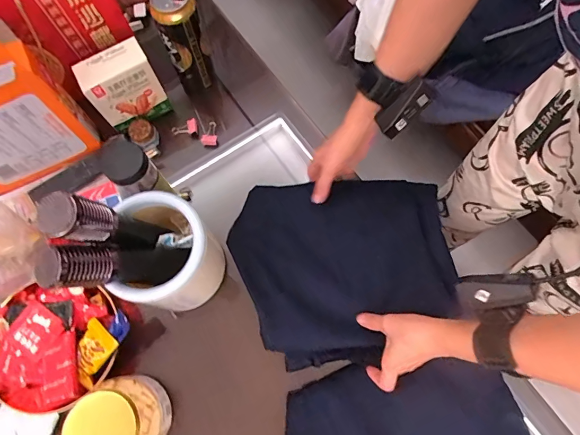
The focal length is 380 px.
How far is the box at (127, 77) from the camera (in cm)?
58.1
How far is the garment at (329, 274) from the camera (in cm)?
52.2
